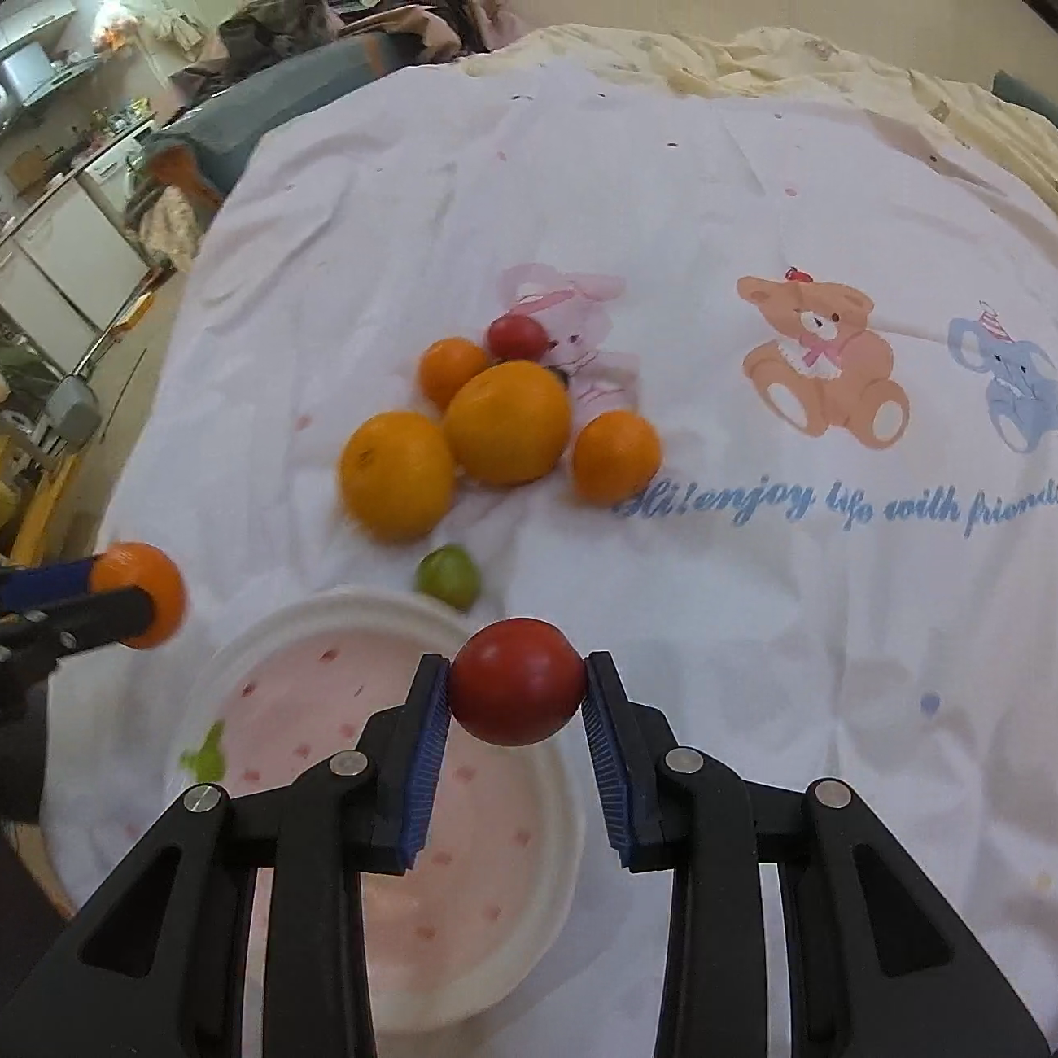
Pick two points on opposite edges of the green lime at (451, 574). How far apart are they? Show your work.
Real size: about 3.1 cm
Edge pixels: (420, 560), (482, 589)
Apparent size = sqrt((482 - 420)^2 + (589 - 560)^2) = 68 px
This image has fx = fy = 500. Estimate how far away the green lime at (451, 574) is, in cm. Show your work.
Distance from the camera = focal length * real size / apparent size = 500 * 3.1 / 68 = 22.8 cm
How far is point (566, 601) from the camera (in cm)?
21.9
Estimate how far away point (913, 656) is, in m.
0.168
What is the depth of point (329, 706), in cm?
21.9
